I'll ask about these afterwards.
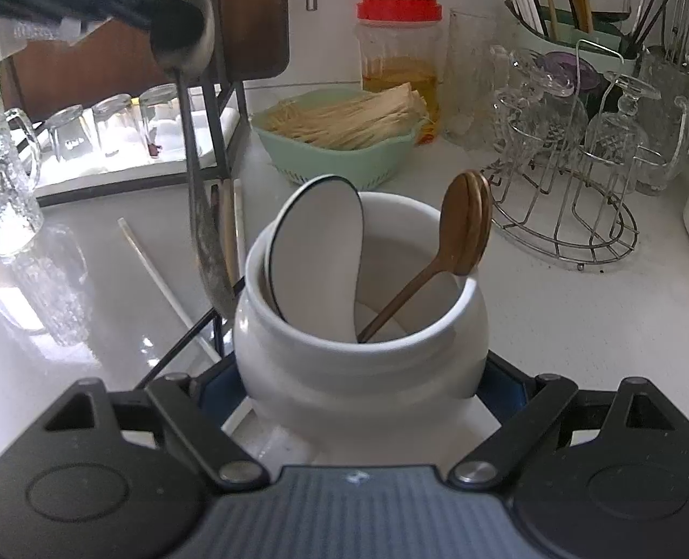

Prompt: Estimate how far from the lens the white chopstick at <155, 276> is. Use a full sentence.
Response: The camera sees the white chopstick at <155, 276> at a depth of 0.282 meters.

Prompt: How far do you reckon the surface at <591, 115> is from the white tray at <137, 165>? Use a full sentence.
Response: The segment joining the surface at <591, 115> and the white tray at <137, 165> has a length of 0.473 meters.

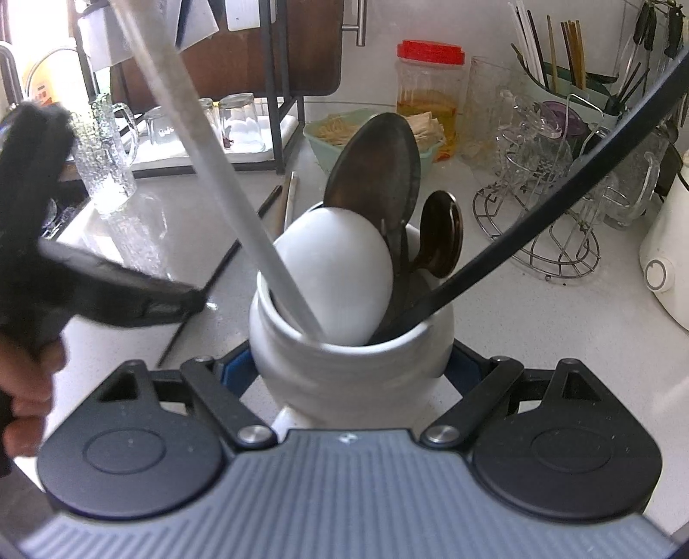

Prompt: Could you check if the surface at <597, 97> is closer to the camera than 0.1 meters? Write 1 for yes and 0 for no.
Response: 0

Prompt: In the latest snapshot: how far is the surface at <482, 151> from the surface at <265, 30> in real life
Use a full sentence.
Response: The surface at <482, 151> lies at a distance from the surface at <265, 30> of about 0.333 meters.

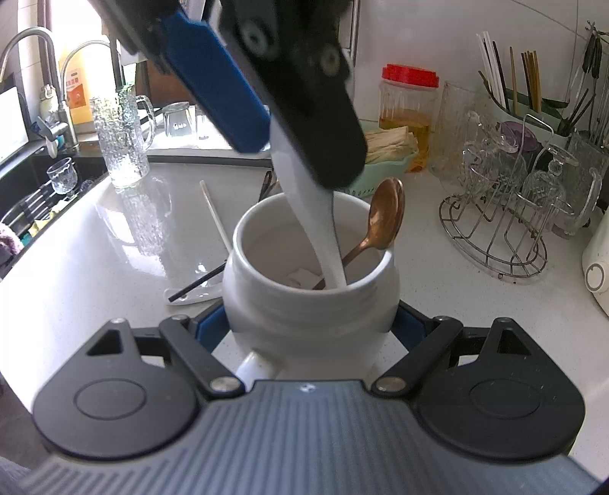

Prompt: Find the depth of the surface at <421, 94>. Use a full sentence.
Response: The photo places the surface at <421, 94> at a depth of 0.358 meters.

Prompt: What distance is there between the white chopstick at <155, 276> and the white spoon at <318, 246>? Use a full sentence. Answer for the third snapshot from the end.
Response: The real-world distance between the white chopstick at <155, 276> and the white spoon at <318, 246> is approximately 0.215 meters.

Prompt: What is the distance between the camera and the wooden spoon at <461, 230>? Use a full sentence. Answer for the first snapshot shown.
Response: The camera is separated from the wooden spoon at <461, 230> by 0.099 meters.

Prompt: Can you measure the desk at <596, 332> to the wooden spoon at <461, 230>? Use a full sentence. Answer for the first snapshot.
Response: The estimated distance from the wooden spoon at <461, 230> to the desk at <596, 332> is 0.204 meters.

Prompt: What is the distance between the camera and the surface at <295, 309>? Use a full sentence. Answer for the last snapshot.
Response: The surface at <295, 309> is at a depth of 0.084 meters.

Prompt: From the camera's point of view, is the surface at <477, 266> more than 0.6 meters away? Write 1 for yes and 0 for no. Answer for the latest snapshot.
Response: 0

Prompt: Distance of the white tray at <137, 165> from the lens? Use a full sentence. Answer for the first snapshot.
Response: The distance from the camera to the white tray at <137, 165> is 0.390 meters.

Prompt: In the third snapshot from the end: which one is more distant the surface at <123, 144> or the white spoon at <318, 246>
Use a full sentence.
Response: Of the surface at <123, 144> and the white spoon at <318, 246>, the one farther from the camera is the surface at <123, 144>.

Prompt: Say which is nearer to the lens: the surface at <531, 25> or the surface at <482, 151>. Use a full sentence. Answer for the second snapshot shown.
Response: Measured from the camera, the closer of the surface at <531, 25> and the surface at <482, 151> is the surface at <531, 25>.

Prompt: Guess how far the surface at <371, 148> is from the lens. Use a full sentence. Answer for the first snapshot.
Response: Looking through the camera, the surface at <371, 148> is about 0.291 meters away.

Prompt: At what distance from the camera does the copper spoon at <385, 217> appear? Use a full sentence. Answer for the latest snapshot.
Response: The camera sees the copper spoon at <385, 217> at a depth of 0.102 meters.

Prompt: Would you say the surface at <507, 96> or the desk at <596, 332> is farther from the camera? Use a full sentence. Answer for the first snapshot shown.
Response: Measured from the camera, the farther of the surface at <507, 96> and the desk at <596, 332> is the surface at <507, 96>.

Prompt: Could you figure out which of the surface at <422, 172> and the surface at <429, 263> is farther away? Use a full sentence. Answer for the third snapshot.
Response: Of the pair the surface at <422, 172> and the surface at <429, 263>, the one farther out is the surface at <422, 172>.

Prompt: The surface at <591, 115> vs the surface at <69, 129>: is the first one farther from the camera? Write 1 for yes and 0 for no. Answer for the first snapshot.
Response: 0

